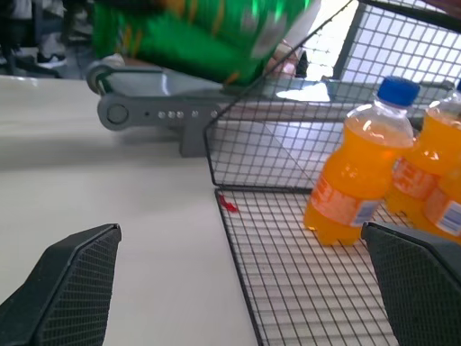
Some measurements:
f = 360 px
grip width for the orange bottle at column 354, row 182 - 48 mm
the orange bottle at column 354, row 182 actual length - 155 mm
